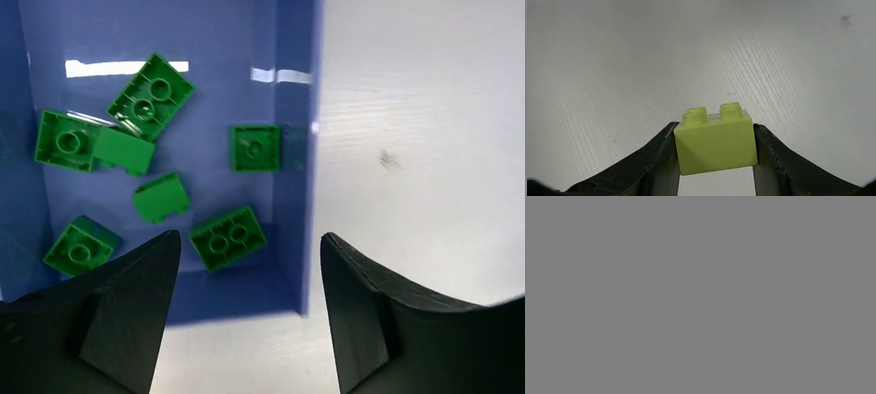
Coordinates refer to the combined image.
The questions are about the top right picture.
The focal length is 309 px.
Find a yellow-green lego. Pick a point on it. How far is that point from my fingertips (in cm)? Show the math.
Where the fingertips would meet: at (716, 130), depth: about 14.9 cm
Yellow-green lego: at (715, 136), depth: about 12.1 cm
Ahead = object depth - fingertip depth = 12.1 - 14.9 = -2.8 cm
Right of the fingertips: about 0.0 cm
Down from the fingertips: about -0.1 cm
Straight-line distance = sqrt(ahead^2 + right^2 + down^2) = sqrt((-2.8)^2 + 0.0^2 + (-0.1)^2) = 2.8 cm
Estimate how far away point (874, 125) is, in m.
0.345
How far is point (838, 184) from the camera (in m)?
0.074
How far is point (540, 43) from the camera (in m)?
0.381
